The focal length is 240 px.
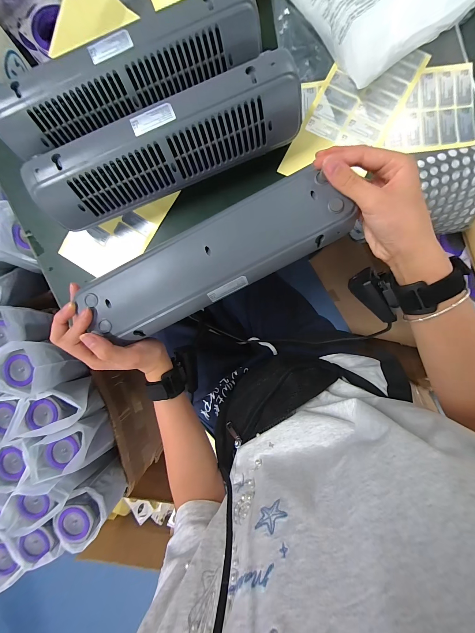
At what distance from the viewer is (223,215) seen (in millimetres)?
257

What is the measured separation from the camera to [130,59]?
25.0 centimetres

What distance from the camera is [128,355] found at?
0.844ft

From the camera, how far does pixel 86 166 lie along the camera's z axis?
0.253 m

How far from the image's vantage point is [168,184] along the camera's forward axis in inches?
11.32

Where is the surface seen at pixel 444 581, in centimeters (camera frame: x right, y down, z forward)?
(11.2, 14.3, 12.9)

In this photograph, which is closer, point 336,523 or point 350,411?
point 336,523

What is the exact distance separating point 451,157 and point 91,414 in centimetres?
73.1

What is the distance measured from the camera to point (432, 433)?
0.233 meters

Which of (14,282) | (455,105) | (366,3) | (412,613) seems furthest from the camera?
(14,282)

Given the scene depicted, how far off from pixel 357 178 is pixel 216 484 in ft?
1.298

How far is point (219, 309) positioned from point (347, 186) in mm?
337

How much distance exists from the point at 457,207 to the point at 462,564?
39.2 centimetres

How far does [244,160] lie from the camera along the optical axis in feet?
0.948

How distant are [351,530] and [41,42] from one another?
0.638 meters

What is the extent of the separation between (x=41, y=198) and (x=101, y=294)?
13.4 cm

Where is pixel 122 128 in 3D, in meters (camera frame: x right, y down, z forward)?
(-0.117, -0.192, 0.243)

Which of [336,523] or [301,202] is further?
[301,202]

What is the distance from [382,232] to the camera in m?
0.223

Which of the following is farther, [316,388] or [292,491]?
[316,388]

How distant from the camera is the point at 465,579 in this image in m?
0.126

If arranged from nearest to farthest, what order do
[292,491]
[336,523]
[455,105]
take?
[336,523] → [292,491] → [455,105]

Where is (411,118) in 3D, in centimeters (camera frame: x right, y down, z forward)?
(22.2, -25.2, 30.4)
